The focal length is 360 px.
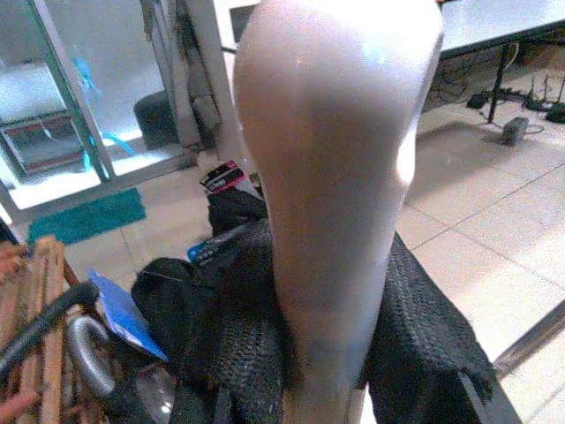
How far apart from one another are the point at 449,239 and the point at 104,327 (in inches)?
41.08

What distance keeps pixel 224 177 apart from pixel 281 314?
1039mm

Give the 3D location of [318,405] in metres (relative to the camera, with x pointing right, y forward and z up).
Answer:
(0.007, 0.072, -0.038)

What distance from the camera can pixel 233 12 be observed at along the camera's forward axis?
1.318m

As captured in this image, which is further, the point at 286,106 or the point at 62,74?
the point at 62,74

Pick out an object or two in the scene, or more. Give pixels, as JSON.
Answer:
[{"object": "pale handle", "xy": [336, 177]}]

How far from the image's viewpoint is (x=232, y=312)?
0.200ft

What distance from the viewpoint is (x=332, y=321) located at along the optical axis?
0.059 meters

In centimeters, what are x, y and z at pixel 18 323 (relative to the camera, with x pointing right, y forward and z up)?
(-45.4, 61.2, -18.7)

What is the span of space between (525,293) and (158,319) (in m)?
0.956

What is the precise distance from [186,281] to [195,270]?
0.050m

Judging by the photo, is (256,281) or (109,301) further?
(109,301)

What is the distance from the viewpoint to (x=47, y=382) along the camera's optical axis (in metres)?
0.478

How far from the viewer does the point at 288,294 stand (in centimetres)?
6.0

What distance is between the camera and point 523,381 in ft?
2.637

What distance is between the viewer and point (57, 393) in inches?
18.78

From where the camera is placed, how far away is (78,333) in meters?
0.597

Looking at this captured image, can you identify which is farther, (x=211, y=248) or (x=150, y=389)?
(x=211, y=248)
